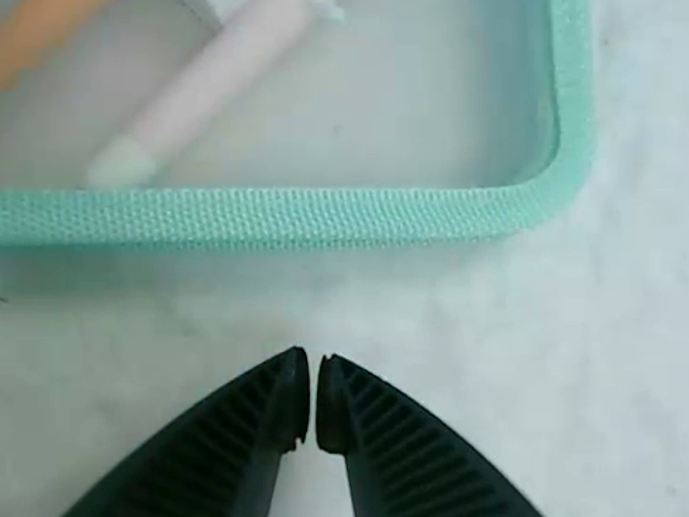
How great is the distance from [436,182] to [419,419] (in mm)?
66

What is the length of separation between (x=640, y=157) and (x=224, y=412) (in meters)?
0.120

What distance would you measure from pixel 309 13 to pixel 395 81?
0.026 m

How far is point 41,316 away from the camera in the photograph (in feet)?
0.488

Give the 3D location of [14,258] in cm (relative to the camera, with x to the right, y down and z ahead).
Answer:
(-7.7, 0.0, 15.0)

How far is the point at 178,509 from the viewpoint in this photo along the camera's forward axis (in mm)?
89

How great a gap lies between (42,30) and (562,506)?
162 mm

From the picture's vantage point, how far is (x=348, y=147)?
0.157 m

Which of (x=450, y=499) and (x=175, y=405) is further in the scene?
(x=175, y=405)

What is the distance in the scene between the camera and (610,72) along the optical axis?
6.46 inches

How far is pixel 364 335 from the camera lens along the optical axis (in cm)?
15.3

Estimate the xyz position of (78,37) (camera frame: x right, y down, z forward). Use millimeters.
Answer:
(-64, -53, 155)

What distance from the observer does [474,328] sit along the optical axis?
0.510ft

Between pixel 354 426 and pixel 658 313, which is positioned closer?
pixel 354 426

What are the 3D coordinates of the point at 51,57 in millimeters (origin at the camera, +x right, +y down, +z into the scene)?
(-70, -48, 154)

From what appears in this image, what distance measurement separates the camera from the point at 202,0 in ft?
0.481

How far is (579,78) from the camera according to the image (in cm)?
15.1

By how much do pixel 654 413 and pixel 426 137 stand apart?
0.287ft

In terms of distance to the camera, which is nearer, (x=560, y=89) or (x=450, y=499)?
(x=450, y=499)

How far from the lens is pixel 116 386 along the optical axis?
14.8 centimetres

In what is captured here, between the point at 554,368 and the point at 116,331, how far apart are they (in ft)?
0.345
